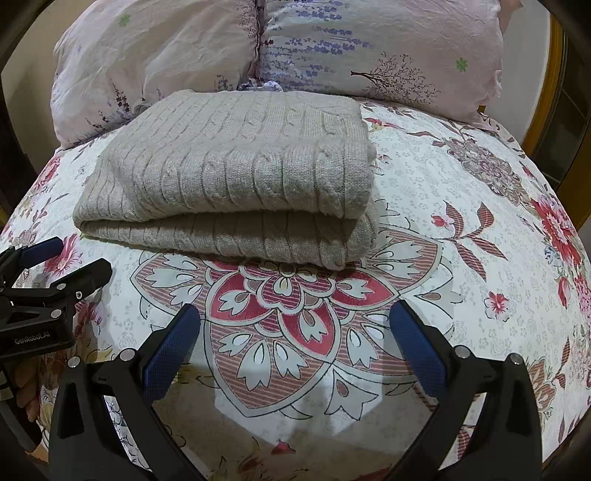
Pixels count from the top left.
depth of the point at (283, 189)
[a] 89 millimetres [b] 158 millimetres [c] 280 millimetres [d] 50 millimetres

[a] 89 millimetres

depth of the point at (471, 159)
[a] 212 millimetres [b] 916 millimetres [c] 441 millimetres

[a] 212 millimetres

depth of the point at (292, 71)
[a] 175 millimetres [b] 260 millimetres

[b] 260 millimetres

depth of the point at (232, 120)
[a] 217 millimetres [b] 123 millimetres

[b] 123 millimetres

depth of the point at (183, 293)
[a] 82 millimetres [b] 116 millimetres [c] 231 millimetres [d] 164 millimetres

[b] 116 millimetres

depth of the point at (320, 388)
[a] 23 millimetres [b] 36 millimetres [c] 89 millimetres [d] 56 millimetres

[c] 89 millimetres

